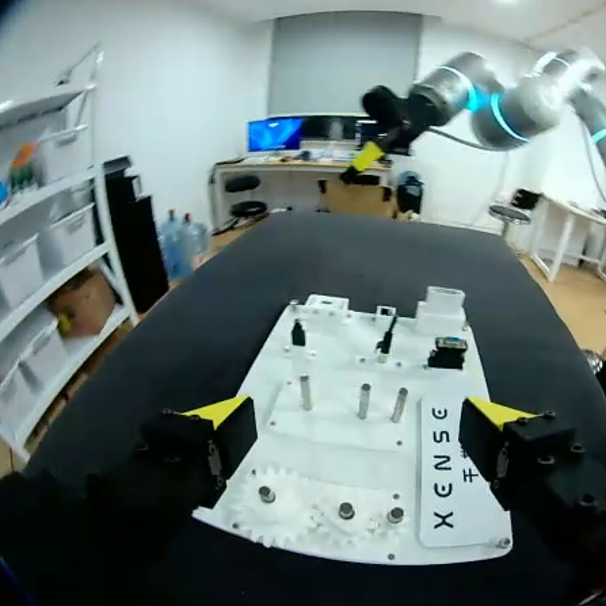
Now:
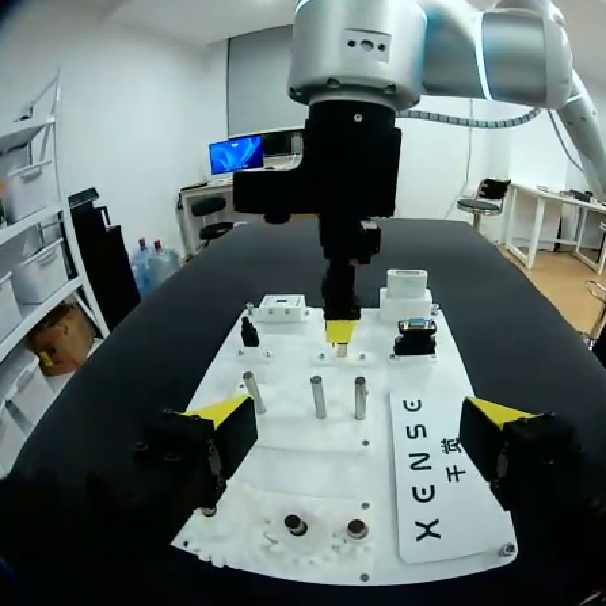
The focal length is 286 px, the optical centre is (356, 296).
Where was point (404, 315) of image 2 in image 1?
[440, 331]
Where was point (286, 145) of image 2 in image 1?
[324, 130]
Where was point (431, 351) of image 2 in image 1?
[460, 367]
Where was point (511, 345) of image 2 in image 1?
[528, 368]
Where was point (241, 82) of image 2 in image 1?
[286, 62]
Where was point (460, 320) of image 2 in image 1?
[486, 338]
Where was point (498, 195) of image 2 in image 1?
[529, 206]
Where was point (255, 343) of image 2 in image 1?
[302, 342]
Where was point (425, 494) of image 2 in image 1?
[444, 490]
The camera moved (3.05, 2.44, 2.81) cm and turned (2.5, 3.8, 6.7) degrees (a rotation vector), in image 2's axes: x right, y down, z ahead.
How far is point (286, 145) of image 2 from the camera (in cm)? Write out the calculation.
Same point in image 1: (324, 130)
Lens distortion: too large to triangulate
Depth ≈ 286.6 cm
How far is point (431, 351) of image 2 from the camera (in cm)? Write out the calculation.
Same point in image 1: (460, 367)
Lens distortion: too large to triangulate
Depth ≈ 26.3 cm
